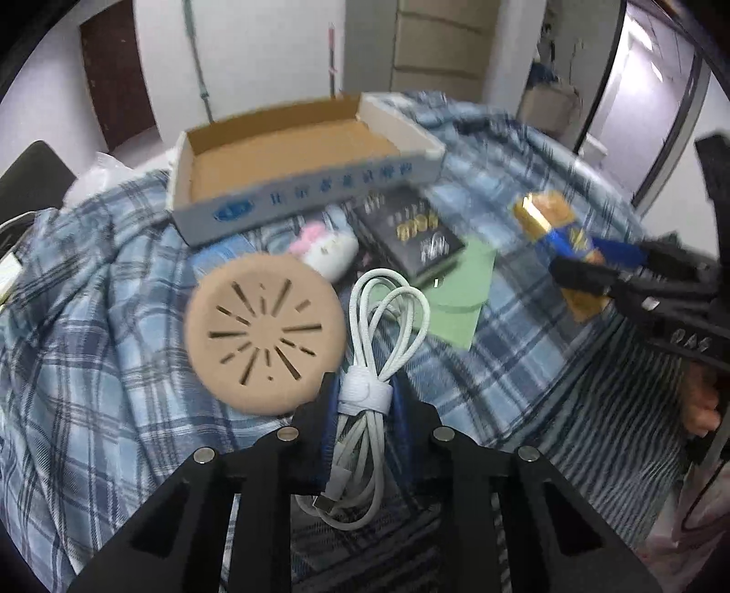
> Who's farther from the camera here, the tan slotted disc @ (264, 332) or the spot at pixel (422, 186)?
the spot at pixel (422, 186)
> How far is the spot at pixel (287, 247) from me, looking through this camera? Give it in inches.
7.7 inches
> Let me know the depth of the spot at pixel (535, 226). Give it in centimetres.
13.9 centimetres
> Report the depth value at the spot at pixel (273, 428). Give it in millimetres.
129 millimetres
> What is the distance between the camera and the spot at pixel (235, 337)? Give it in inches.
4.7 inches
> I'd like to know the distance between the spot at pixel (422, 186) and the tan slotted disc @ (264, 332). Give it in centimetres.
20.6 centimetres
